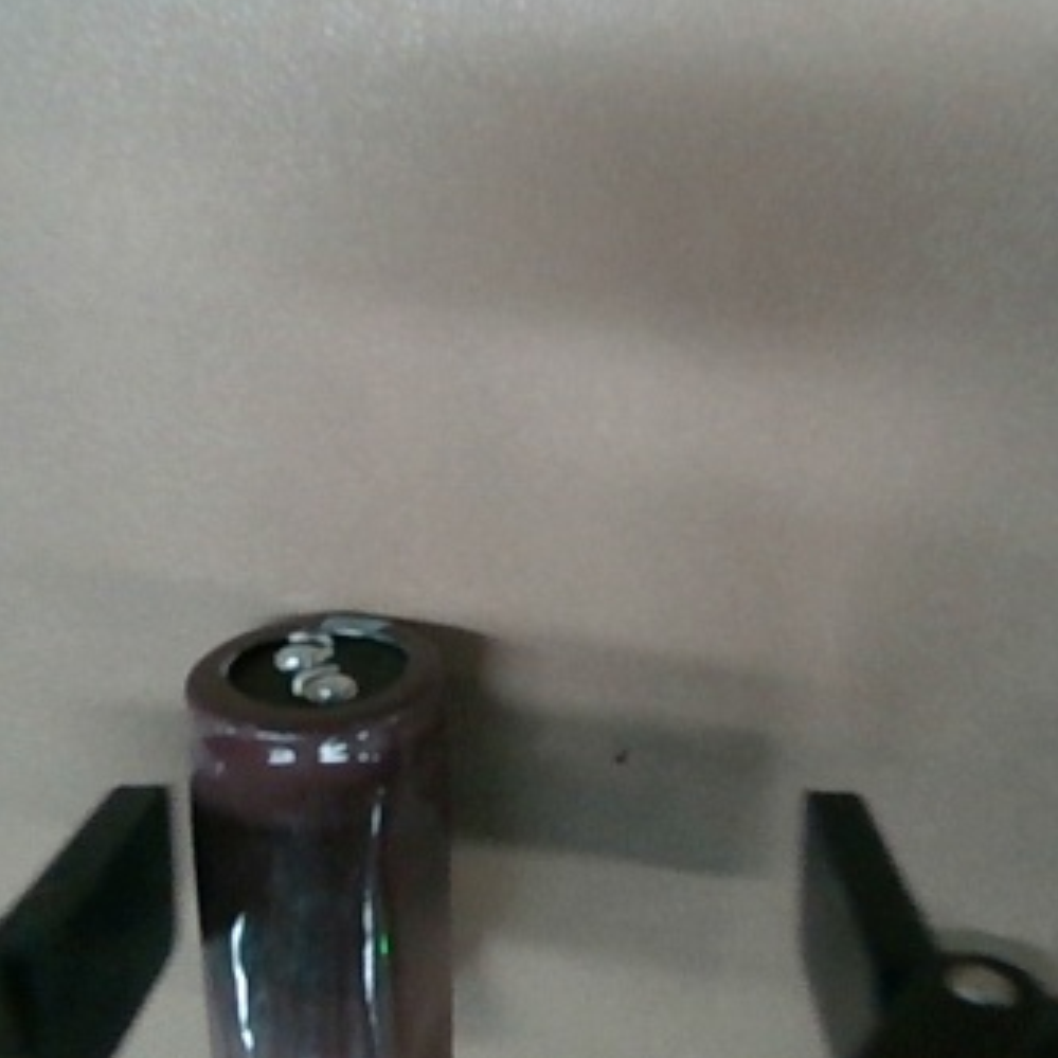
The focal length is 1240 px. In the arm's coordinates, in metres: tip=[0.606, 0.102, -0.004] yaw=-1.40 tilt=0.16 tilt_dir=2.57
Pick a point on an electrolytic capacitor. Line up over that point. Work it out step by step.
Electrolytic capacitor: at (325, 907)
Spot straight below the gripper: (485, 873)
Gap right in the picture ≈ -0.013 m
Gap up in the picture ≈ 0.011 m, after correcting for the viewing angle (in raw pixels, the point is below the landing spot)
Picture right, in the arm's axes = (cos(yaw), sin(yaw)) = (cos(-1.40), sin(-1.40)) = (0.170, -0.985)
Picture up, in the arm's axes = (-sin(yaw), cos(yaw)) = (0.985, 0.170)
Move = gap right · picture right + gap up · picture up = -0.013 · (0.170, -0.985) + 0.011 · (0.985, 0.170) = (0.009, 0.015) m
Target = tip + move = (0.606, 0.102) + (0.009, 0.015) = (0.615, 0.117) m
Distance to move = √(0.009² + 0.015²) = 0.017 m
Lined up to begin with (within 0.02 m)? 0.017 < 0.02, so yes
